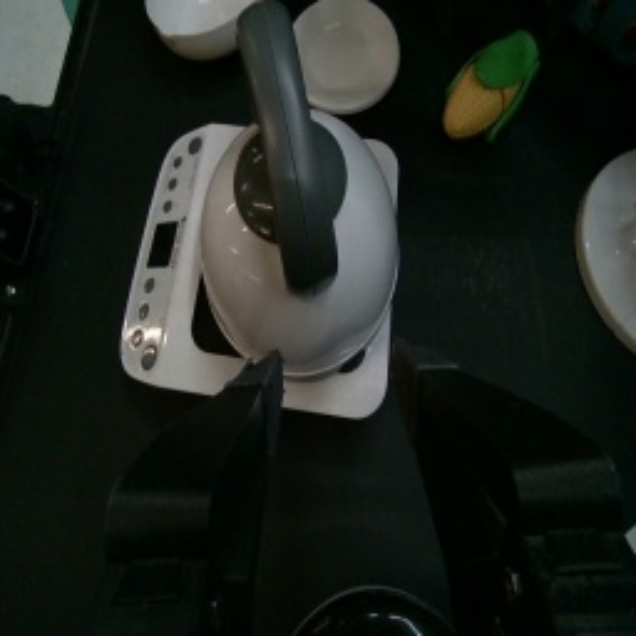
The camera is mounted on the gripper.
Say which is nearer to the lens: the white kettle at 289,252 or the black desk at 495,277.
The white kettle.
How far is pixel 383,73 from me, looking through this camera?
337 millimetres.
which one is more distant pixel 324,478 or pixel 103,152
Pixel 103,152.
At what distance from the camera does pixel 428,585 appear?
233 millimetres.
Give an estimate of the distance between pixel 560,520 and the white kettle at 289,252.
111 millimetres.
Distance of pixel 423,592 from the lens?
231 millimetres.
